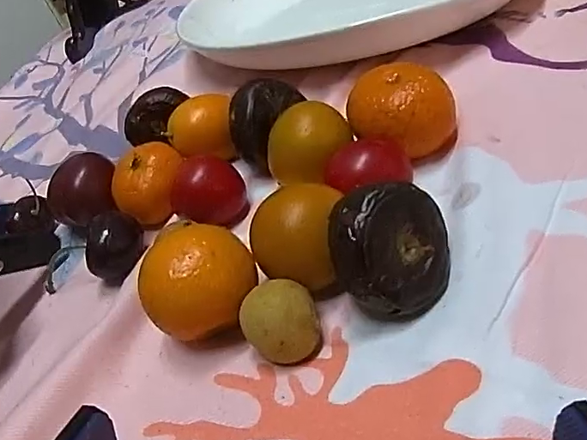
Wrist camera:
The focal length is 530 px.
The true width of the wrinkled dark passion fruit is 1.5 inches.
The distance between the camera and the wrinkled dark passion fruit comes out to 6.0 inches.
